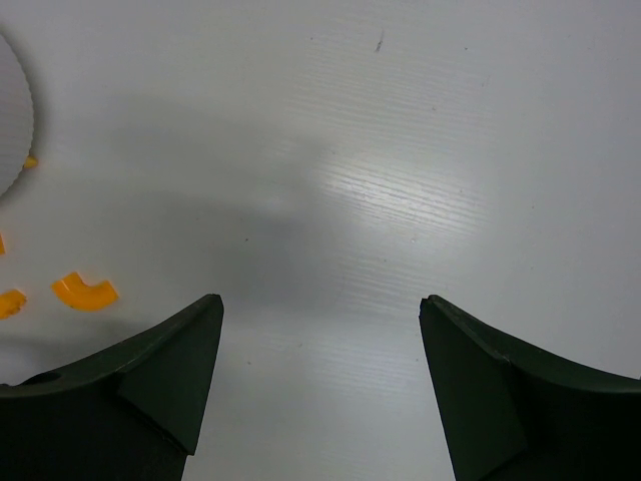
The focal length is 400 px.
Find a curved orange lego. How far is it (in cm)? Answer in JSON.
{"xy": [81, 296], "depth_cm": 27.7}
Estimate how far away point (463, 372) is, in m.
0.105
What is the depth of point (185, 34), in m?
0.257
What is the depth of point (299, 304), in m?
0.292
